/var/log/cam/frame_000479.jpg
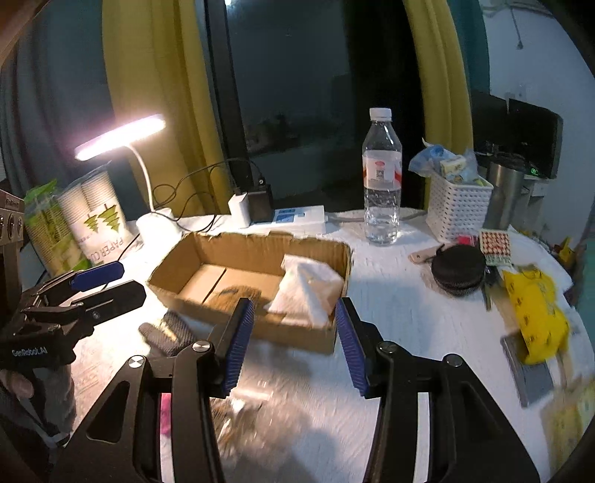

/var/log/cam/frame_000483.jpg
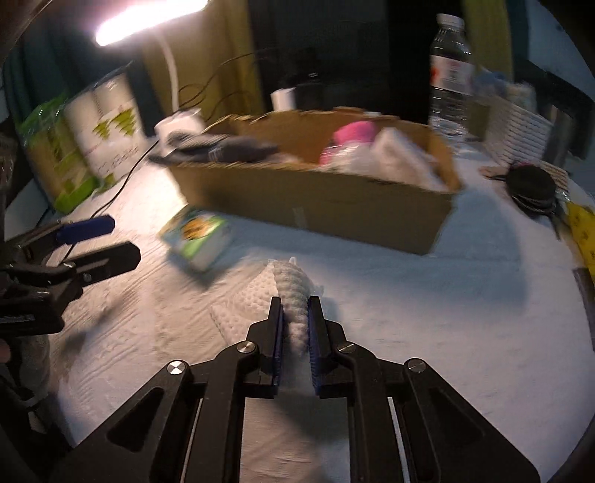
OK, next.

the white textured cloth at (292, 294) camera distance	109 millimetres
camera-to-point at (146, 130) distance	505 millimetres
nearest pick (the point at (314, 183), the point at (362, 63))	the point at (314, 183)
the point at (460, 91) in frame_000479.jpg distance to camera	556 millimetres
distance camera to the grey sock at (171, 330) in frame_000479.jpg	240 millimetres
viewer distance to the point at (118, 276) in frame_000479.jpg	174 millimetres
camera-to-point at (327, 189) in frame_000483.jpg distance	147 millimetres
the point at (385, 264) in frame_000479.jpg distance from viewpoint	334 millimetres
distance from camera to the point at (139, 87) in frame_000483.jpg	405 millimetres
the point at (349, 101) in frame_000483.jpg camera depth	668 millimetres
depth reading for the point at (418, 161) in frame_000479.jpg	387 millimetres
